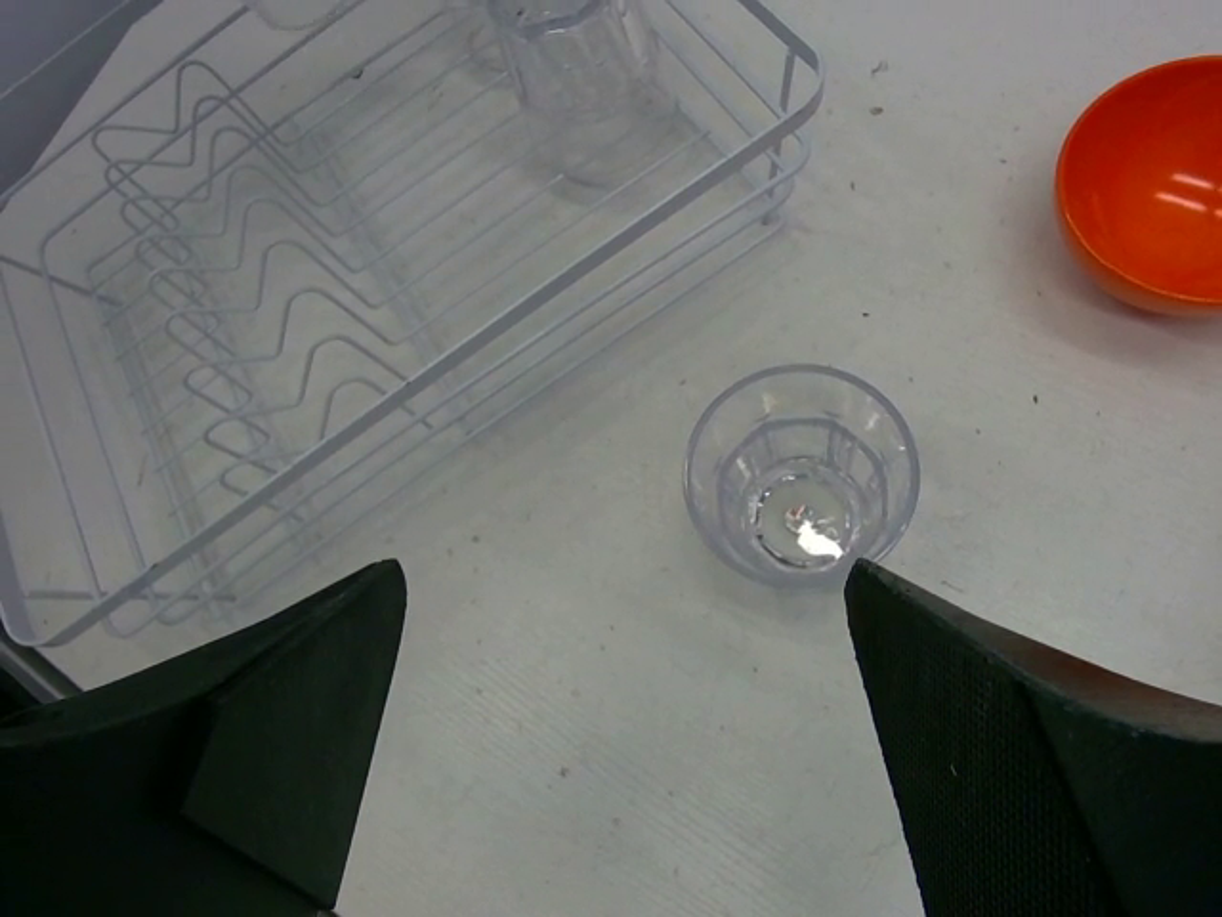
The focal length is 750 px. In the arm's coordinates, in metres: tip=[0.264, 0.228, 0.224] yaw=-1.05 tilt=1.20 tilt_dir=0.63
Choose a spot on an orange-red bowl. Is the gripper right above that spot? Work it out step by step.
Orange-red bowl: at (1138, 170)
Going straight down, the gripper lands at: (740, 644)
Error right in the image ~ 0.185 m
Error up in the image ~ 0.194 m
Image right, in the arm's axes = (cos(yaw), sin(yaw)) = (cos(-1.05), sin(-1.05)) = (0.498, -0.867)
Image up, in the arm's axes = (-sin(yaw), cos(yaw)) = (0.867, 0.498)
Move = error right * image right + error up * image up = 0.185 * (0.498, -0.867) + 0.194 * (0.867, 0.498) = (0.260, -0.064) m
Goal = tip + move = (0.264, 0.228) + (0.260, -0.064) = (0.524, 0.164) m
Distance to move = sqrt(0.260**2 + (-0.064)**2) = 0.268 m
Lined up (within 0.02 m)? 0.268 >= 0.02, so no
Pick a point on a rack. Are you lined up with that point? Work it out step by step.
Rack: at (302, 266)
Going straight down, the gripper lands at: (740, 644)
Error right in the image ~ -0.260 m
Error up in the image ~ 0.233 m
Image right, in the arm's axes = (cos(yaw), sin(yaw)) = (cos(-1.05), sin(-1.05)) = (0.498, -0.867)
Image up, in the arm's axes = (-sin(yaw), cos(yaw)) = (0.867, 0.498)
Move = error right * image right + error up * image up = -0.260 * (0.498, -0.867) + 0.233 * (0.867, 0.498) = (0.073, 0.341) m
Goal = tip + move = (0.264, 0.228) + (0.073, 0.341) = (0.337, 0.569) m
Distance to move = sqrt(0.073**2 + 0.341**2) = 0.349 m
Lined up (within 0.02 m)? 0.349 >= 0.02, so no
